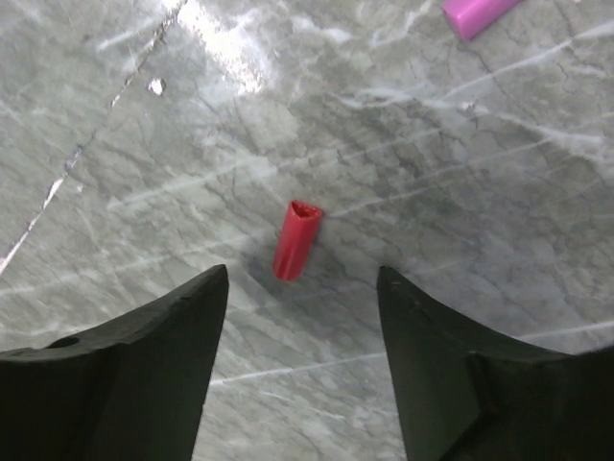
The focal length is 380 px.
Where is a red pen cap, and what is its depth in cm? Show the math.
Pixel: (303, 216)
Edges: (282, 279), (307, 204)
Apparent size = √((307 - 282)² + (279 - 204)²) = 79 px
True size ≈ 3.1 cm
Distance from the camera = focal length × true size / apparent size = 380 × 3.1 / 79 = 14.9 cm
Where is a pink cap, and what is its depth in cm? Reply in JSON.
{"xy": [470, 16], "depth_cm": 9.8}
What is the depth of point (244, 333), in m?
0.18
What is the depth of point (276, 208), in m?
0.15
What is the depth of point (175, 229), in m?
0.16
